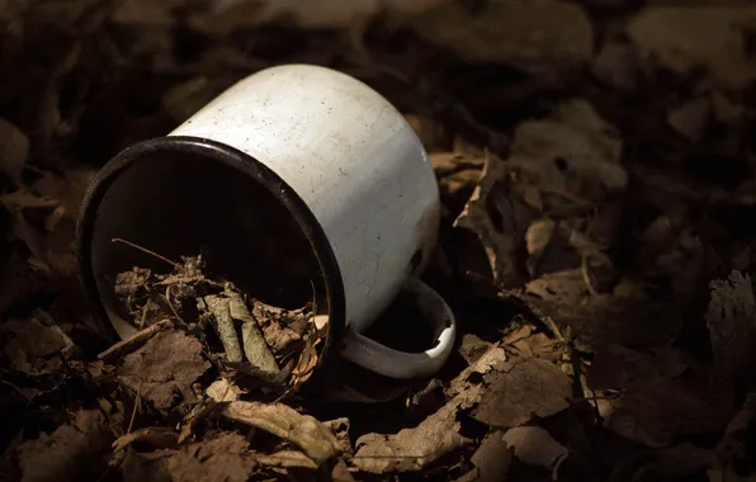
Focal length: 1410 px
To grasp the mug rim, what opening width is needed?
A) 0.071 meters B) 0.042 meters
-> A) 0.071 meters
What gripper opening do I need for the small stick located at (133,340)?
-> 0.004 meters
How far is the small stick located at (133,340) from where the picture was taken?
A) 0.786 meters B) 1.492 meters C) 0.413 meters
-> C) 0.413 meters
